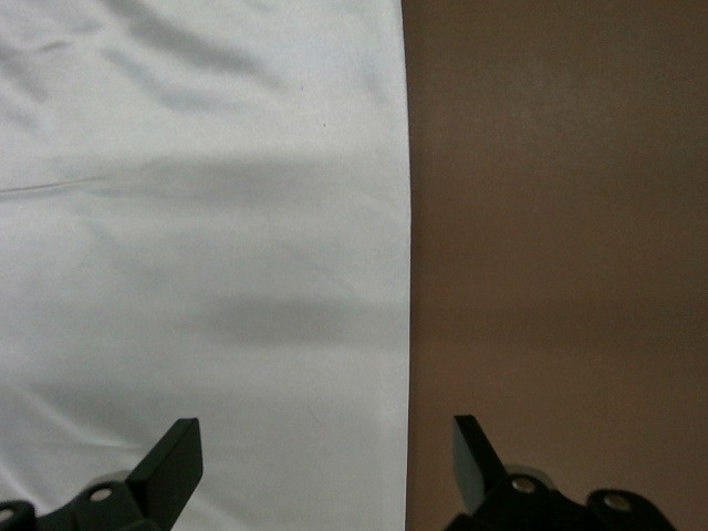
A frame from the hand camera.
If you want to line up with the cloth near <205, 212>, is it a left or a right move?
Should be left.
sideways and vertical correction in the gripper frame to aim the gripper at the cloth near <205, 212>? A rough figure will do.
Shift 3 inches to the left and 3 inches up.
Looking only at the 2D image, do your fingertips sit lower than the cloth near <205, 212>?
Yes.
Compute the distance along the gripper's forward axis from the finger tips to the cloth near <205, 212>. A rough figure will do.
5 inches or so.
